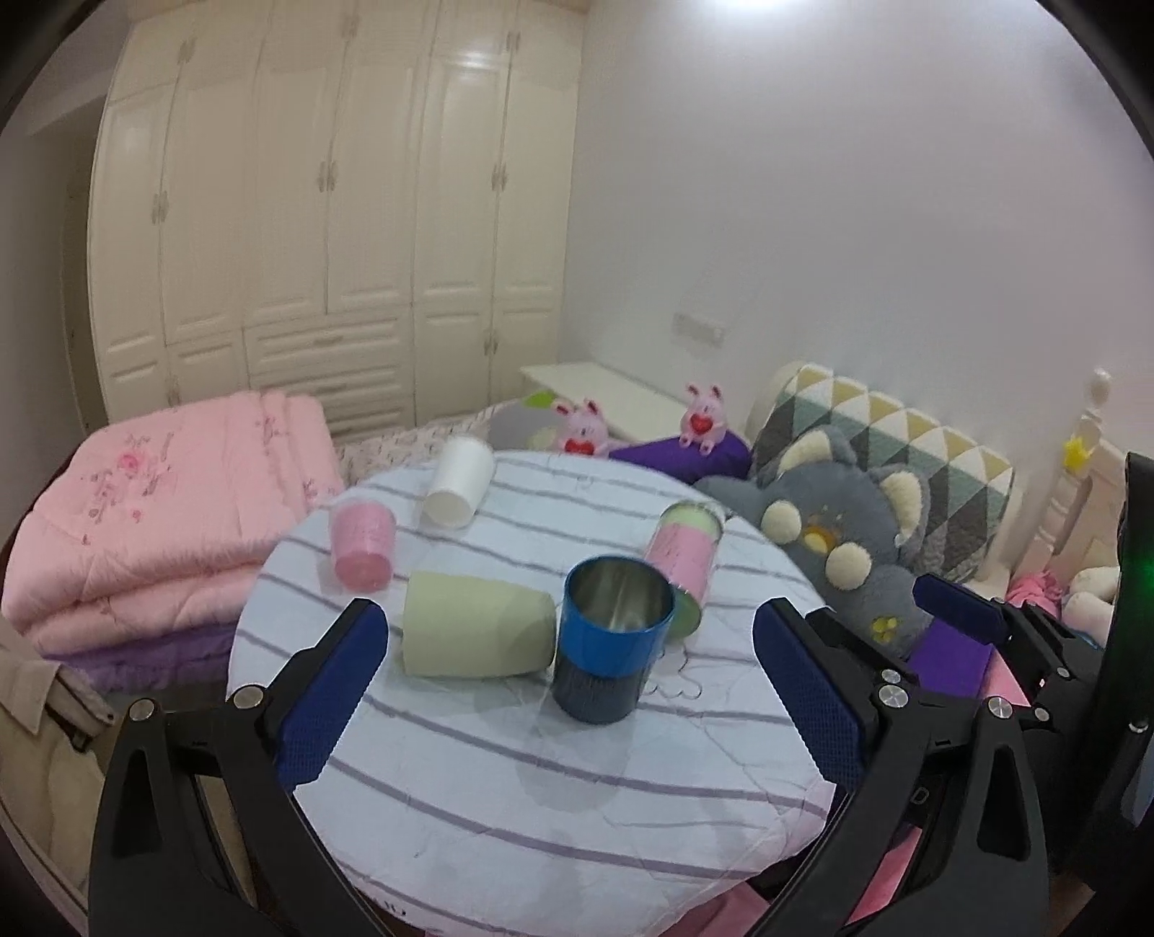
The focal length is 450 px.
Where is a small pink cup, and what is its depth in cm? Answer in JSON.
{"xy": [362, 528], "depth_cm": 35.9}
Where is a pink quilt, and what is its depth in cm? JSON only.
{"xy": [242, 460], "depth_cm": 86.8}
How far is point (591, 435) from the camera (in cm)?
84.3
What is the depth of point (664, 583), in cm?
25.5
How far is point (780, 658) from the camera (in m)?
0.09
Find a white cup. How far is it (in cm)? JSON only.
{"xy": [467, 466], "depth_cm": 46.9}
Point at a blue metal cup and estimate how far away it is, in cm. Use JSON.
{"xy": [619, 603], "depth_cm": 25.8}
